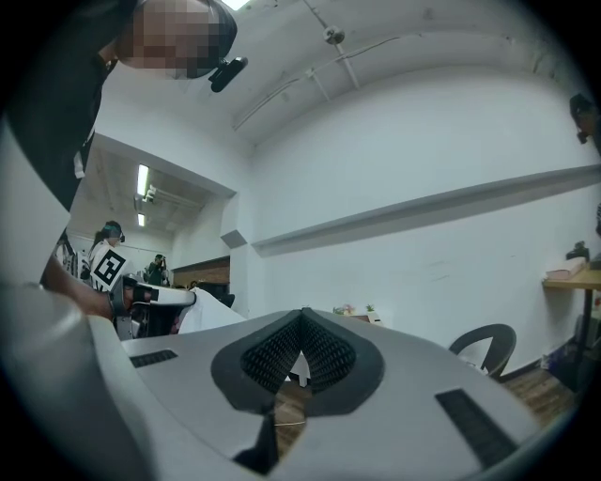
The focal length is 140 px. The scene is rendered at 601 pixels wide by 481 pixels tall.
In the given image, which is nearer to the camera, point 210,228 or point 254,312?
point 254,312

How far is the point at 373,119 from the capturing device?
3.284 ft

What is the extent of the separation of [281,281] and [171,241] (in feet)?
20.520

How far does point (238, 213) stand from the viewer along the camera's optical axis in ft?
5.028

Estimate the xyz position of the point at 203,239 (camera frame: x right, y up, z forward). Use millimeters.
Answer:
(-2033, 14, 2609)

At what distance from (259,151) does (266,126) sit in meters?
0.392

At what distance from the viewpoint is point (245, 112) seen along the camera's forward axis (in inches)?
62.76

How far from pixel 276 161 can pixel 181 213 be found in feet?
13.035

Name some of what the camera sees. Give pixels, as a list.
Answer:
- sheet [208,313]

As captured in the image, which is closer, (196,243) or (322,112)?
(322,112)

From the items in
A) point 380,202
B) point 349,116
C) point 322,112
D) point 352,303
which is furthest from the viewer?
point 322,112

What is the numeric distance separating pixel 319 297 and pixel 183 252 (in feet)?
13.973

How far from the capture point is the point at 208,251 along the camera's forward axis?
231.8 centimetres

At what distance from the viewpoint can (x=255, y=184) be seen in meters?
1.765

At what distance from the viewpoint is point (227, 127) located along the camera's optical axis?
164.5 cm

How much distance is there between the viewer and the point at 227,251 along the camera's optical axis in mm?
1918

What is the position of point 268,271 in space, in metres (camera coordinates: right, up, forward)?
(-0.378, -0.351, 1.558)

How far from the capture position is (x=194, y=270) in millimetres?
3001
